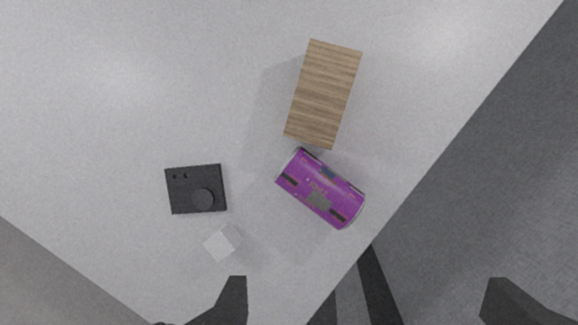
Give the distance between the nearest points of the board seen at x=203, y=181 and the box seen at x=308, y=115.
Approx. 122 millimeters
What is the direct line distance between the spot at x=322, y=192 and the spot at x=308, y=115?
Approx. 104 millimeters
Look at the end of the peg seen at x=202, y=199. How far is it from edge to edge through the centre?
Approx. 37 millimeters
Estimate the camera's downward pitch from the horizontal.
Approx. 79°
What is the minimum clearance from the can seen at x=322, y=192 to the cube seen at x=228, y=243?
Approx. 116 millimeters
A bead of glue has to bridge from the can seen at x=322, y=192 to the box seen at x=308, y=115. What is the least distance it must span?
Approx. 8 millimeters
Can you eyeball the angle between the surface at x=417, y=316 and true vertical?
Approx. 0°
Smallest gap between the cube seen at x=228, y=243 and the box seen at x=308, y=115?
Approx. 179 millimeters
